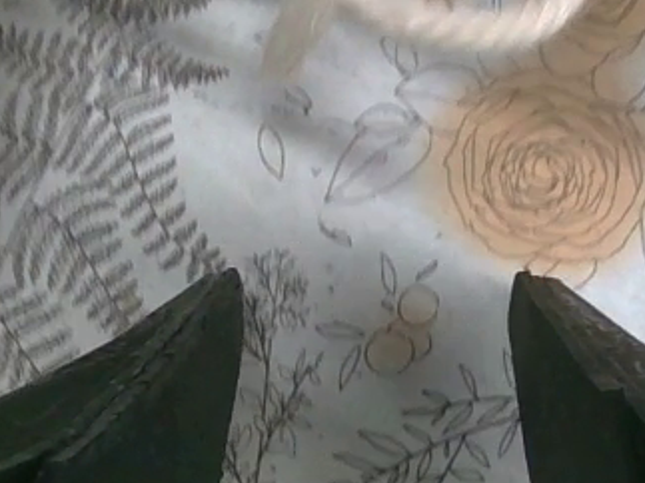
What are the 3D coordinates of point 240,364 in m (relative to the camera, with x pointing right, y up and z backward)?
(-0.016, -0.024, -0.172)

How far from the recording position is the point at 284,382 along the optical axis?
0.569ft

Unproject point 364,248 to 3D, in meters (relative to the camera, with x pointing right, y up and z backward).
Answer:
(0.009, -0.001, -0.175)

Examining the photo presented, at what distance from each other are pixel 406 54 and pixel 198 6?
50 mm

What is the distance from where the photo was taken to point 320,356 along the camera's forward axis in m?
0.173

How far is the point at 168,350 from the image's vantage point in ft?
0.358

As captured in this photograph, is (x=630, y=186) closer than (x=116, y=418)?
No

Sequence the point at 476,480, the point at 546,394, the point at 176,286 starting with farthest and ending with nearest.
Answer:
the point at 176,286, the point at 476,480, the point at 546,394

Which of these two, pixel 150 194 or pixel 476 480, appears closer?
pixel 476 480

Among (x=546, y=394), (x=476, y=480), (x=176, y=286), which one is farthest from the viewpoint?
(x=176, y=286)

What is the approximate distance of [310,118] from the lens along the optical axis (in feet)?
0.604

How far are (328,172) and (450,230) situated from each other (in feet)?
0.094

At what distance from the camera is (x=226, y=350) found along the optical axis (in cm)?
15.3

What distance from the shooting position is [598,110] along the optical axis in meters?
0.170

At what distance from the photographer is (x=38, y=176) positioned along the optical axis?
0.643 feet

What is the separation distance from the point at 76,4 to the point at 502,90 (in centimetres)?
10.2

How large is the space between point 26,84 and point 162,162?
0.040 meters

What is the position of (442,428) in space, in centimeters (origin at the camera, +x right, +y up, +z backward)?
(2.3, -3.5, -16.5)

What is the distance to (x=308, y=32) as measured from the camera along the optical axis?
0.619 feet

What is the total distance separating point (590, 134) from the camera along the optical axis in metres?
0.170

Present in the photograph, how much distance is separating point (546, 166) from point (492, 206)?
0.045 ft

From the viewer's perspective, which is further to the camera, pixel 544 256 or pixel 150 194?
pixel 150 194

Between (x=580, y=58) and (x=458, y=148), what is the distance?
0.104 feet
